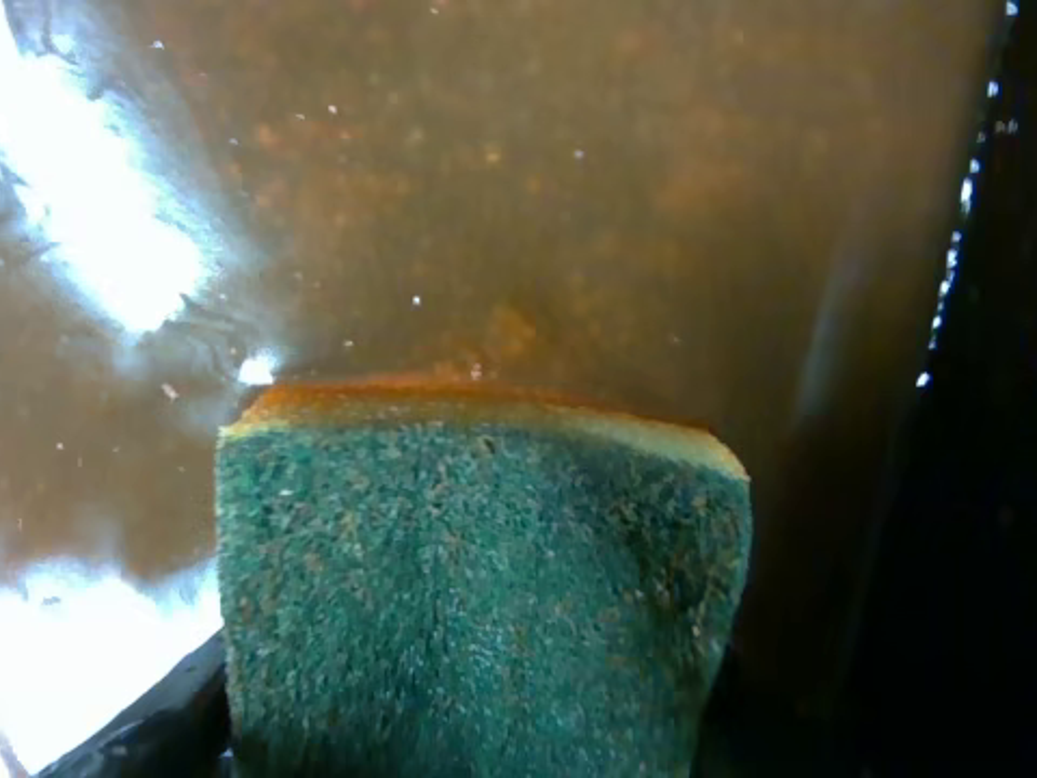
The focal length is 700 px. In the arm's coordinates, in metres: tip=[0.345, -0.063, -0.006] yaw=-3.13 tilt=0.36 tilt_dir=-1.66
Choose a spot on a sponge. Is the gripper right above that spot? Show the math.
Sponge: pixel (478, 584)
Where the gripper would land: (462, 639)
Error right in the image ≈ 0.001 m
Error up in the image ≈ 0.018 m
Image right, in the arm's axes = (cos(yaw), sin(yaw)) = (cos(-3.13), sin(-3.13)) = (-1.000, -0.012)
Image up, in the arm's axes = (-sin(yaw), cos(yaw)) = (0.012, -1.000)
Move = error right × image right + error up × image up = 0.001 × (-1.000, -0.012) + 0.018 × (0.012, -1.000) = (-0.001, -0.018) m
New position = tip + move = (0.345, -0.063) + (-0.001, -0.018) = (0.344, -0.081) m
Length of the move = √((-0.001)² + (-0.018)²) = 0.018 m
Lined up (within 0.02 m)? 0.018 < 0.02, so yes
